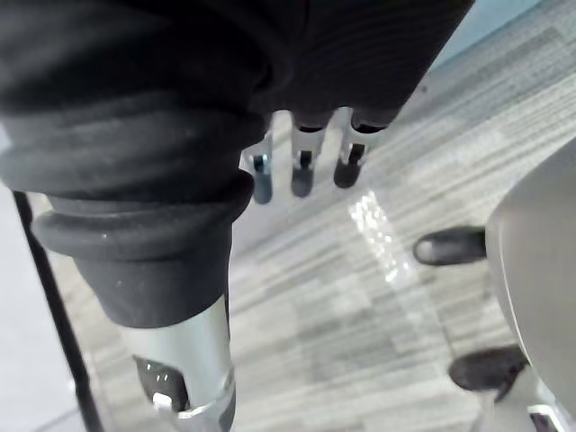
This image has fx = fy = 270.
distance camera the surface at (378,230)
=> It's about 57.4 cm away.
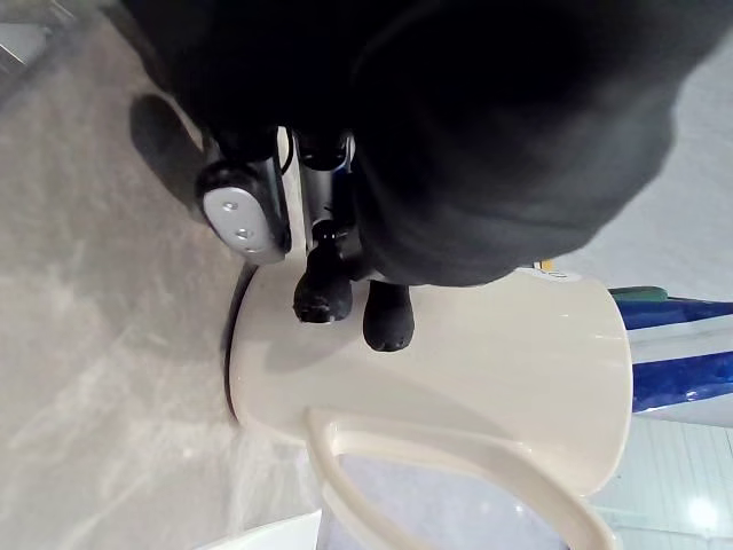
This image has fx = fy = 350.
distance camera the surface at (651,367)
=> It's about 14.9 cm away.
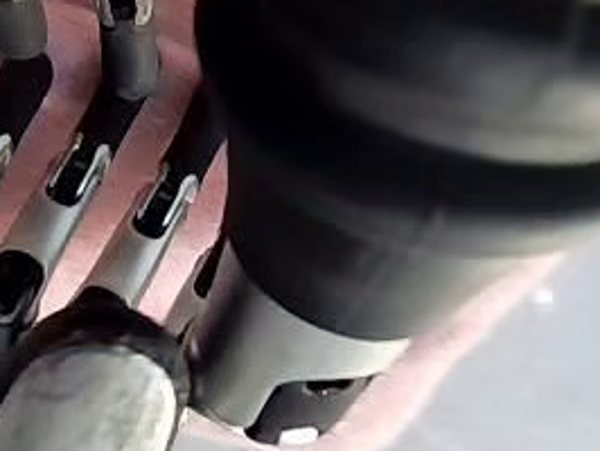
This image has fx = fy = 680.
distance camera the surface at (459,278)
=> It's about 7.2 cm away.
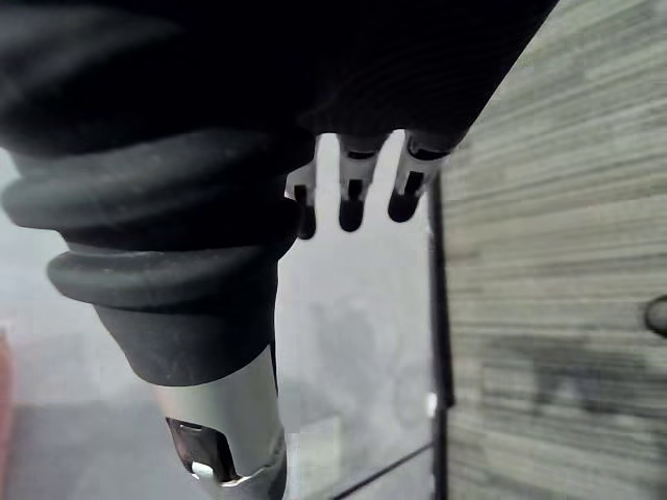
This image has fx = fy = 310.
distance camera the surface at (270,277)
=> It's about 6.8 cm away.
